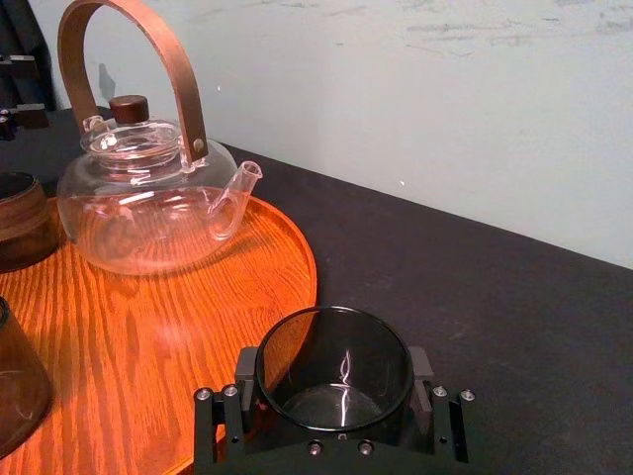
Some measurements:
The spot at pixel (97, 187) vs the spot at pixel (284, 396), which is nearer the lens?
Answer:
The spot at pixel (284, 396).
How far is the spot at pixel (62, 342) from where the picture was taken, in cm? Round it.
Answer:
25 centimetres.
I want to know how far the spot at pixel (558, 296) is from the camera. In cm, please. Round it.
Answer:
28 centimetres.
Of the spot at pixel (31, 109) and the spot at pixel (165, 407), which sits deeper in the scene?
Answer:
The spot at pixel (31, 109).
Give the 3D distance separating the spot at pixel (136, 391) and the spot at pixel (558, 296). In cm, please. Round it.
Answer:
29 centimetres.
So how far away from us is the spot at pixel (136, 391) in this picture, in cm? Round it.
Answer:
22 centimetres.
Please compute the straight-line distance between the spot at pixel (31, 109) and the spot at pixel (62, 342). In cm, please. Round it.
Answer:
20 centimetres.
